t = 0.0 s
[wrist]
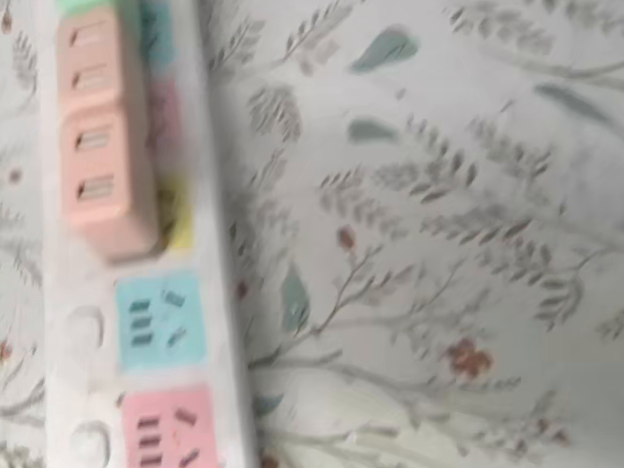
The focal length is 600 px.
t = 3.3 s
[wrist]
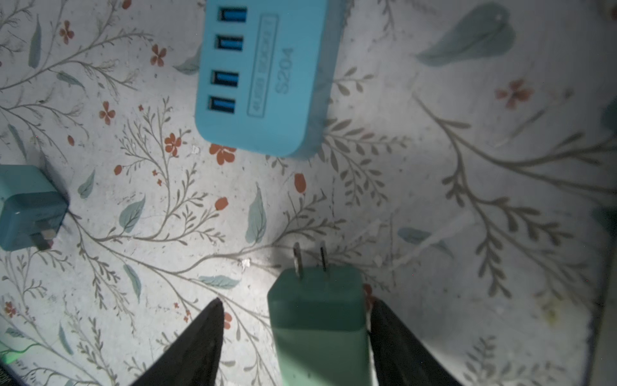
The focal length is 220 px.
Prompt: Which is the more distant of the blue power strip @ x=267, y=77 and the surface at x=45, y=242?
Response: surface at x=45, y=242

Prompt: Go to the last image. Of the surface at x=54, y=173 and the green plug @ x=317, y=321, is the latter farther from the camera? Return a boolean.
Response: false

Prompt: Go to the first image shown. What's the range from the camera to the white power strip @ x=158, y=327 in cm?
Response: 22.4

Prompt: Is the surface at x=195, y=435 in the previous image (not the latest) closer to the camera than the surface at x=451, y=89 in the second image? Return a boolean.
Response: false

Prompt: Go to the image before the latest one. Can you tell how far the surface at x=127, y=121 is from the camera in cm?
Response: 20.4

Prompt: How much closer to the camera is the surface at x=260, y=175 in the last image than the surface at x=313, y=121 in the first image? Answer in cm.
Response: 16.7

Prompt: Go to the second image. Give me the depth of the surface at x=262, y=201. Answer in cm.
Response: 11.9

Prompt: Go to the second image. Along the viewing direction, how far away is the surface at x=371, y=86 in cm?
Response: 9.8

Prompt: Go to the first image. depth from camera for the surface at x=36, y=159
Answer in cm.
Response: 28.0

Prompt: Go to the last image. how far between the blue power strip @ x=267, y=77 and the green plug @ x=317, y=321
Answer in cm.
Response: 9.0

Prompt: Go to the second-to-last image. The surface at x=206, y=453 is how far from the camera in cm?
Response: 20.9

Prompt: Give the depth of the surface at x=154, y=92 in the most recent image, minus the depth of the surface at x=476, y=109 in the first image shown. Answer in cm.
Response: -15.2

